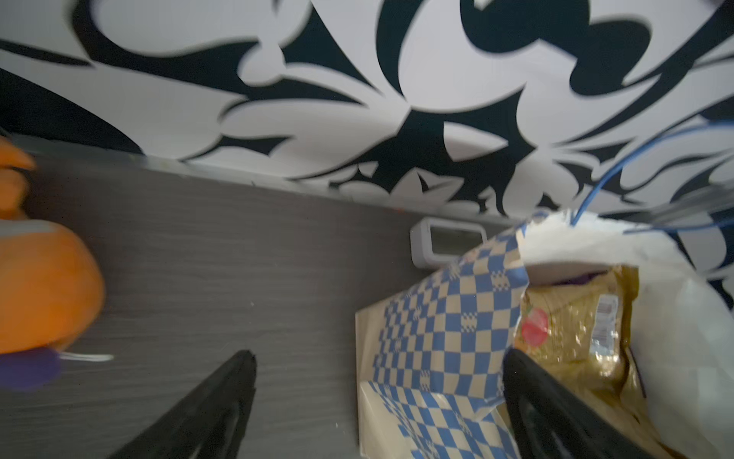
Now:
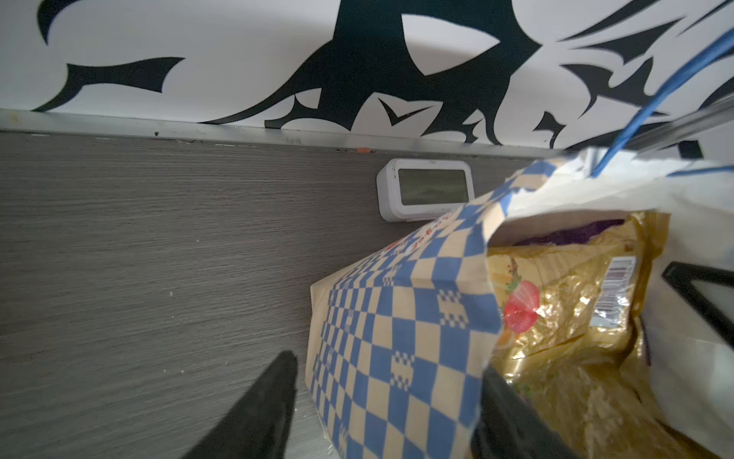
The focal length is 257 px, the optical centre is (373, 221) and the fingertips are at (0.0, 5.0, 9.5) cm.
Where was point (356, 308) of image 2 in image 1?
[424, 302]
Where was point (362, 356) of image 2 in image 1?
[437, 323]
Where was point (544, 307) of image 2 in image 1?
[552, 328]
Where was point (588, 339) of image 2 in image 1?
[589, 365]
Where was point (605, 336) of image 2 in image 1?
[603, 363]
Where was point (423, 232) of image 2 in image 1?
[470, 253]
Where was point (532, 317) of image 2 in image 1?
[543, 335]
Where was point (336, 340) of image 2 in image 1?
[404, 330]
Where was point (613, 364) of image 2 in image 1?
[613, 392]
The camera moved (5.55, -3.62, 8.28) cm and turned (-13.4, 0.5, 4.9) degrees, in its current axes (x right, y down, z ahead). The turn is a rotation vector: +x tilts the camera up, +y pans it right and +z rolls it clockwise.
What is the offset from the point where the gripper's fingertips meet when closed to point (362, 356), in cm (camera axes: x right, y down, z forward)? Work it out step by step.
Same point in image 1: (437, 323)
Lens distortion: small
Corrected for the turn = (437, 323) rotated by (13.4, -0.5, -4.9) degrees = (436, 253)
Shift in y = 253 - 356 = -103 px
Pixels from centre = 253 - 221 = 32 px
Depth = (focal length × move down - pixels from centre × move ahead) / shift = (257 × (-3.62) - 32 × 8.28) / (-103) = (-930.34 - 264.96) / (-103) = -1195.3 / (-103) = 11.6 cm
Right of the camera ≈ -0.5 cm
Down from the camera ≈ 5.8 cm
Offset = (right, down, depth) - fingertips = (-0.5, 5.8, 11.6) - (0.0, 5.0, 9.5) = (-0.5, 0.8, 2.1) cm
Would the fingertips close on that exact spot? no
